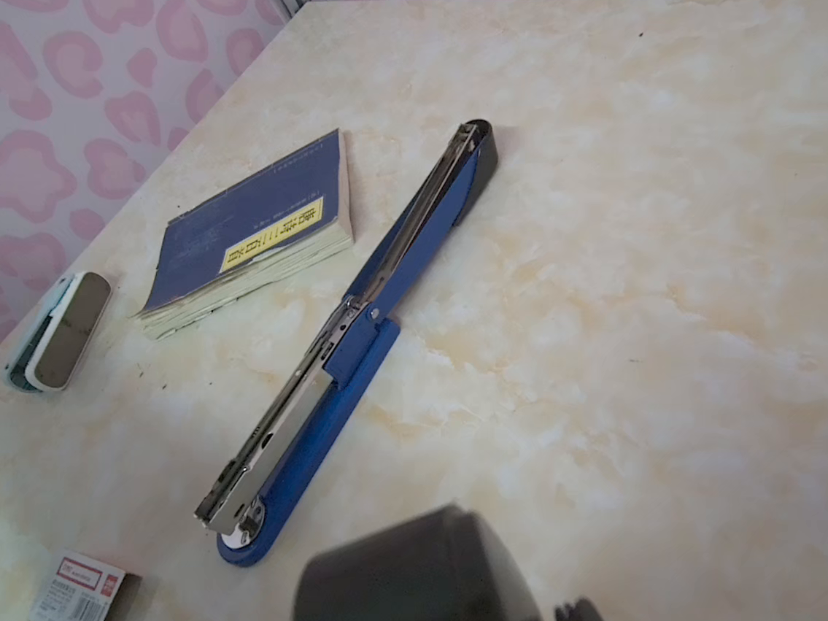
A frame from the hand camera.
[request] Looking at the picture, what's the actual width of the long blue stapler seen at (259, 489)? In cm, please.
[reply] 3.9 cm.
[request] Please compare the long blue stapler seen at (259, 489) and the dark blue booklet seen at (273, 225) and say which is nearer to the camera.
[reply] The long blue stapler.
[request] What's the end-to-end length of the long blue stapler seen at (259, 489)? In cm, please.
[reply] 28.1 cm.
